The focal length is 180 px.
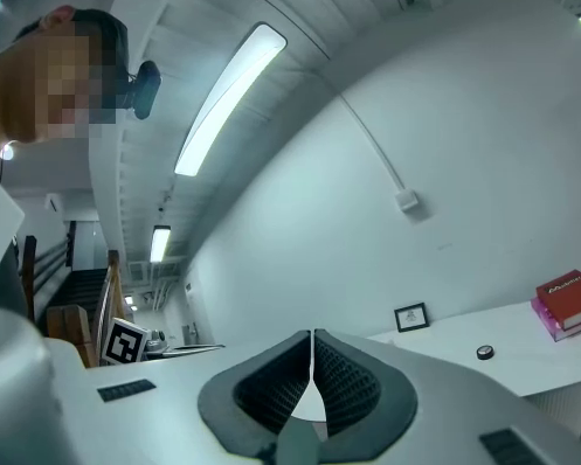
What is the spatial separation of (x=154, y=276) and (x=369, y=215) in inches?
169.26

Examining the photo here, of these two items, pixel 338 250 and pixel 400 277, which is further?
pixel 338 250

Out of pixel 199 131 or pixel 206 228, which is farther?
pixel 206 228

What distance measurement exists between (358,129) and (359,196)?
41.4 cm

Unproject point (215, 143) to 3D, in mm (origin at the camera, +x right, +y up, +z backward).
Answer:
(-723, 855, -1567)

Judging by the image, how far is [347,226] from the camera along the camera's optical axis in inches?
37.77

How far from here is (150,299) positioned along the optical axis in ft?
12.29

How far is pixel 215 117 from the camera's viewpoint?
0.99m

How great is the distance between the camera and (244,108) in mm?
1337

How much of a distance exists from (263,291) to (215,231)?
111.1 cm

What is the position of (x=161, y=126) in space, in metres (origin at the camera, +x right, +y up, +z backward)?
(-1.064, 0.870, -1.194)

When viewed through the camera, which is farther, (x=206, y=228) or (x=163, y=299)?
(x=163, y=299)

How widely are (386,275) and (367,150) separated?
0.69m

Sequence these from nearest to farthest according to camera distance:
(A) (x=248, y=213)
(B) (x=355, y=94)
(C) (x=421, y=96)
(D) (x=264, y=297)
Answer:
(C) (x=421, y=96) → (B) (x=355, y=94) → (D) (x=264, y=297) → (A) (x=248, y=213)

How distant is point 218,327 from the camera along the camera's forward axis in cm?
222.5

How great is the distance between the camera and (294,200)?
1254 mm

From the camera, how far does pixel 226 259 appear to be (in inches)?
77.18

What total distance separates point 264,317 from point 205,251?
1457 millimetres

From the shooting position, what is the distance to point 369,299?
847 millimetres

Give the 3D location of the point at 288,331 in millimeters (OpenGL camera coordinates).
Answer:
(-31, -776, -1273)

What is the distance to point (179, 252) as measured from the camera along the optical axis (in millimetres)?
3100

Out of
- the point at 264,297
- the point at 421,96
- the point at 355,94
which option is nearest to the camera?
the point at 421,96

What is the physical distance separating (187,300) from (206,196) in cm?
231.2
